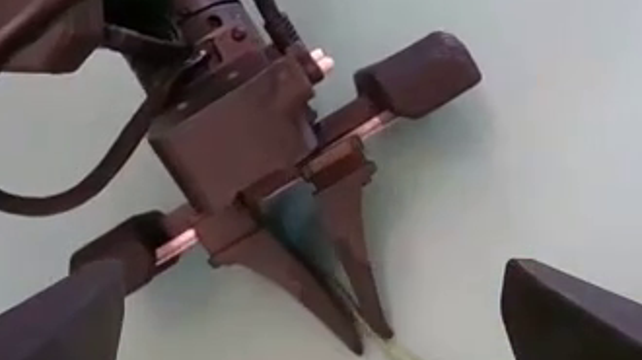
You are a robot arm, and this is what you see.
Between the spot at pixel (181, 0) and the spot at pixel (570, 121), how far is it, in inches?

7.1 in

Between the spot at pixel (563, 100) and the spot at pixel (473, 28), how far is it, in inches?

2.2 in

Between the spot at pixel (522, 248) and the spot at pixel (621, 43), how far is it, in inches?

4.2 in

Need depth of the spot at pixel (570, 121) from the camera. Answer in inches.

11.6 in

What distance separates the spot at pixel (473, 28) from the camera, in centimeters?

31.8 cm

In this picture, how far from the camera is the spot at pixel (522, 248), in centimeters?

28.3 cm

